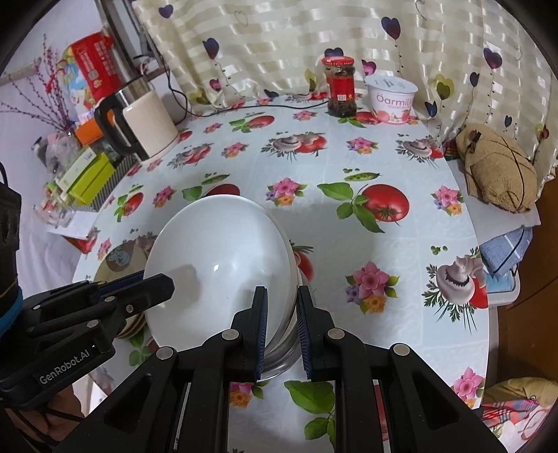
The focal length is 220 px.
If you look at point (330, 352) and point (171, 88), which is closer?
point (330, 352)

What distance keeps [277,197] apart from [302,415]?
0.272m

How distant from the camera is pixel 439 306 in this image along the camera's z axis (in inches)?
6.76

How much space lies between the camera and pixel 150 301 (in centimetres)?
11.6

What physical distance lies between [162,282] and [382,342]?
0.198m

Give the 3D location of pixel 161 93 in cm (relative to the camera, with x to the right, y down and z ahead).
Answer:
(-39.8, -49.1, 53.1)

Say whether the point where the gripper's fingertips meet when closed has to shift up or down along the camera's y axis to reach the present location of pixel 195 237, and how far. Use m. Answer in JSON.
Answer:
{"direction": "up", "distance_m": 0.036}

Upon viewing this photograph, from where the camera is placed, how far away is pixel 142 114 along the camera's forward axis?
386 mm

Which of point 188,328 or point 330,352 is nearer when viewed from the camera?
point 330,352

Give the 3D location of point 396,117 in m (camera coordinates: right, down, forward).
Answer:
(0.241, -0.245, 0.341)

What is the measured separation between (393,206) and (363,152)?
0.125 m

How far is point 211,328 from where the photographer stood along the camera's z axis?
0.497ft

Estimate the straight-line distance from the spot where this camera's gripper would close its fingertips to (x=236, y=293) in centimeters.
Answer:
4.9

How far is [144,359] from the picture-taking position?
0.684 feet

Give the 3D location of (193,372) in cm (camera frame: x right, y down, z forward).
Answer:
(-3.0, 4.9, 6.1)

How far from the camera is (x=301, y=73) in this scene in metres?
0.434

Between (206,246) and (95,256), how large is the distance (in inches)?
15.42

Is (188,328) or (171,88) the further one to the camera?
(171,88)

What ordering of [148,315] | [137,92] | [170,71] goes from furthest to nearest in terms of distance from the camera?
[170,71] → [137,92] → [148,315]

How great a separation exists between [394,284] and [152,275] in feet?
0.747

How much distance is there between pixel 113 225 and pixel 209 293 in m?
0.389

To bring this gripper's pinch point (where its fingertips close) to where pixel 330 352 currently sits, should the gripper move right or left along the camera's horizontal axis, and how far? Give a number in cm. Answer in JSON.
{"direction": "right", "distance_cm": 1.9}

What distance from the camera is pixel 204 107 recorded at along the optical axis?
0.554 meters

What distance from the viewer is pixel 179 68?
1.305ft

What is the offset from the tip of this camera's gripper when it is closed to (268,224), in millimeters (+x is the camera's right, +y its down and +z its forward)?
(-7, -44, 6)

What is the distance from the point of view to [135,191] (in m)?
0.424

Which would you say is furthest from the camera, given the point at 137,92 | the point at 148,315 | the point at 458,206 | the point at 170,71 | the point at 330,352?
the point at 170,71
